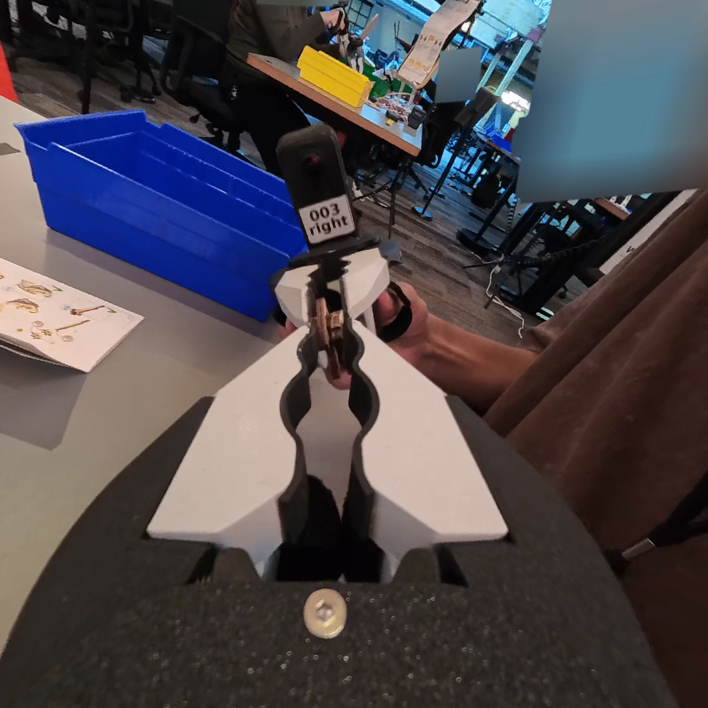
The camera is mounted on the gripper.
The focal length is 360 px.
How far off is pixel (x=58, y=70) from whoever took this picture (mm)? About 2358 mm from the camera.
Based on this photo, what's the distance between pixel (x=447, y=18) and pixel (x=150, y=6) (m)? My estimate is 2.188 m.
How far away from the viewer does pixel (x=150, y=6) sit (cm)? That's 260.9 cm.
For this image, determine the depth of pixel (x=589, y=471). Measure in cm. About 23.5 cm.
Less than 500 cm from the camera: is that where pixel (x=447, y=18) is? yes
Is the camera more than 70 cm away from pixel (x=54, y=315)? no
